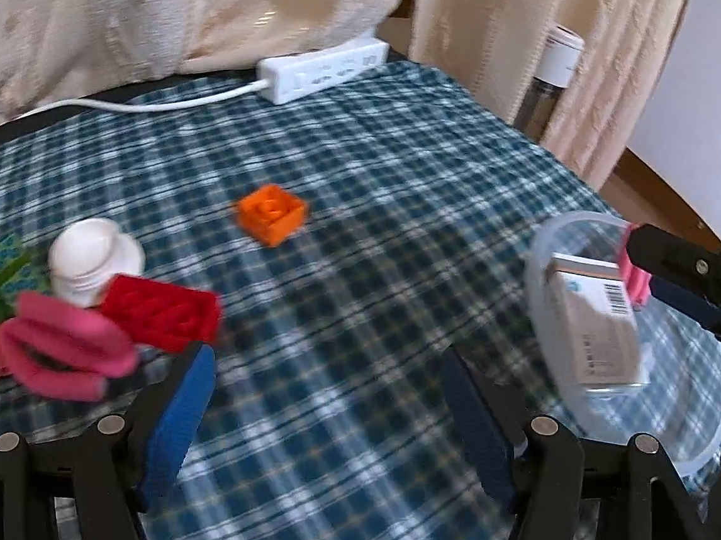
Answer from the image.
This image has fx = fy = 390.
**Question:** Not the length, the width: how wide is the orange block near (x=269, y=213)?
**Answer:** 39 millimeters.

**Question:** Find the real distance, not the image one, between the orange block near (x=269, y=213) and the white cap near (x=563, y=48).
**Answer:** 582 millimeters.

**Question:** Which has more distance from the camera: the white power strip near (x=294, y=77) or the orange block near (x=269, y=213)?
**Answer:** The white power strip.

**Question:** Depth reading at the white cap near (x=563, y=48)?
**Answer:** 495 millimeters.

